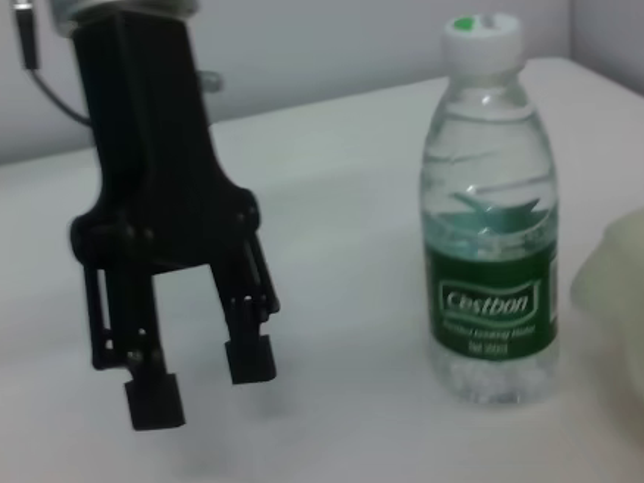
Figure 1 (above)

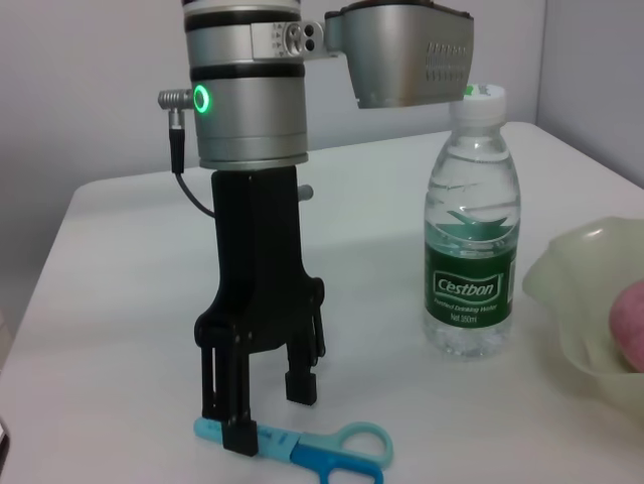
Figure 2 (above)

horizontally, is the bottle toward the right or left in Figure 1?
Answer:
right
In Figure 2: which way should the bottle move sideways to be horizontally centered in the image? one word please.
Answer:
left
